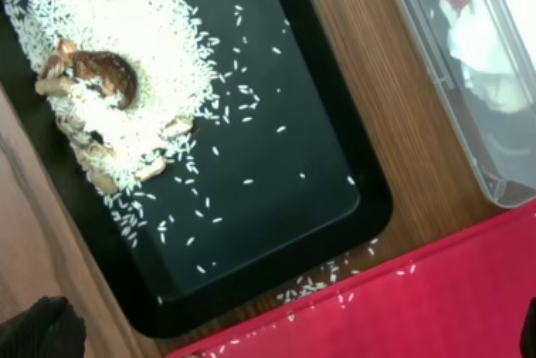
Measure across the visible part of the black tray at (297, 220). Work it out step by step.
True size ≈ 19.3 cm
Edge pixels: (34, 144), (311, 5)
Size in pixels = √((311 − 34)² + (144 − 5)²) = 310 px
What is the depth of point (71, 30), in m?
0.299
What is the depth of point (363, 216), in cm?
33.7
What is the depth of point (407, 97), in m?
0.350
